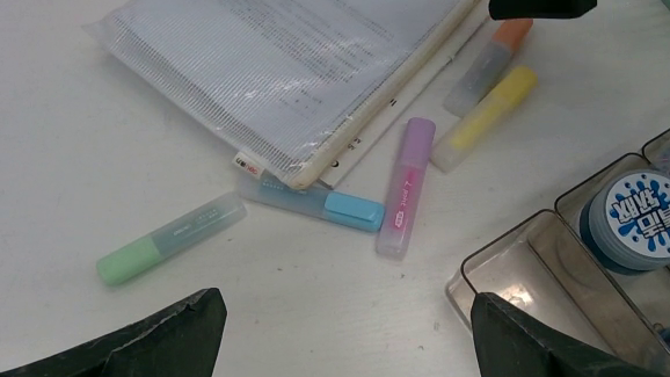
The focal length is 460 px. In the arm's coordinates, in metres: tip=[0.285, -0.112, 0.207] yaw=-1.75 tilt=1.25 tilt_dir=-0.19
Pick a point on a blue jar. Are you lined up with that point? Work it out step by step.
Blue jar: pixel (642, 223)
Where the gripper would land if lowered vertically: (350, 369)
Offset right in the image: about 0.185 m
Offset up in the image: about 0.080 m
Image right, in the arm's axes = (cos(yaw), sin(yaw)) = (cos(-1.75), sin(-1.75)) = (-0.178, -0.984)
Image up, in the arm's axes = (-sin(yaw), cos(yaw)) = (0.984, -0.178)
Move = offset right * image right + offset up * image up = 0.185 * (-0.178, -0.984) + 0.080 * (0.984, -0.178) = (0.046, -0.196) m
Target = tip + move = (0.285, -0.112) + (0.046, -0.196) = (0.331, -0.308) m
Length of the move = sqrt(0.046^2 + (-0.196)^2) = 0.201 m
Lined up (within 0.02 m)? 0.201 >= 0.02, so no
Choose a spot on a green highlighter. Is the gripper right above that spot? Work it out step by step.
Green highlighter: pixel (220, 214)
Where the gripper would land if lowered vertically: (350, 369)
Offset right in the image: about -0.104 m
Offset up in the image: about 0.118 m
Image right, in the arm's axes = (cos(yaw), sin(yaw)) = (cos(-1.75), sin(-1.75)) = (-0.178, -0.984)
Image up, in the arm's axes = (-sin(yaw), cos(yaw)) = (0.984, -0.178)
Move = offset right * image right + offset up * image up = -0.104 * (-0.178, -0.984) + 0.118 * (0.984, -0.178) = (0.135, 0.081) m
Target = tip + move = (0.285, -0.112) + (0.135, 0.081) = (0.420, -0.031) m
Length of the move = sqrt(0.135^2 + 0.081^2) = 0.157 m
Lined up (within 0.02 m)? 0.157 >= 0.02, so no
